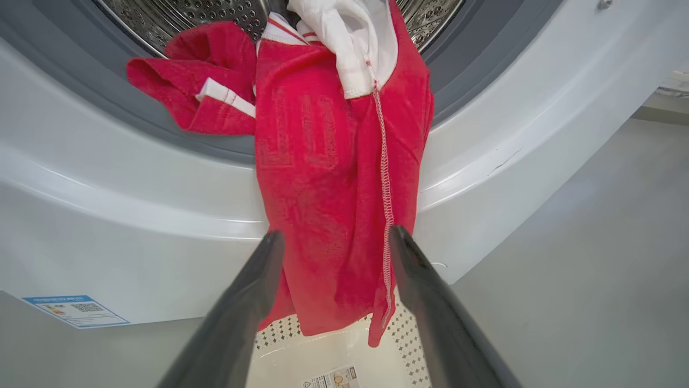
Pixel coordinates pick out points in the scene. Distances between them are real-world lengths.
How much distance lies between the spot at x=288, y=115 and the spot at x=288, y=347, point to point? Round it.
I get 31 cm.

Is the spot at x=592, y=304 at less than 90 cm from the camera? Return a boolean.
True

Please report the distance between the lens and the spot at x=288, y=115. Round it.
The spot at x=288, y=115 sits about 17 cm away.

